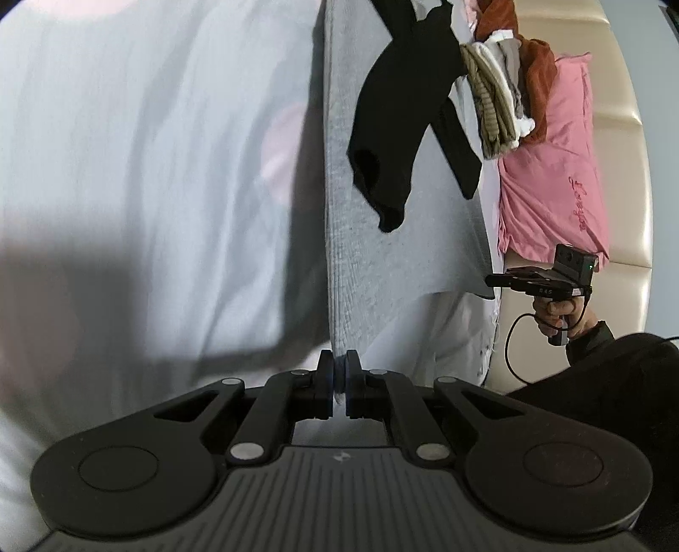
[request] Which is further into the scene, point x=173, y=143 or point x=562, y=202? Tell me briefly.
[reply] Farther: point x=562, y=202
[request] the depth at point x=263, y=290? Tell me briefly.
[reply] It's about 6.5 in away.
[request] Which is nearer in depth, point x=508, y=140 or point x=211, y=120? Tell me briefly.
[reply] Pretty sure it's point x=211, y=120.
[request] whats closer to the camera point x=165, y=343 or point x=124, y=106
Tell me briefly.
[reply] The nearer one is point x=124, y=106.
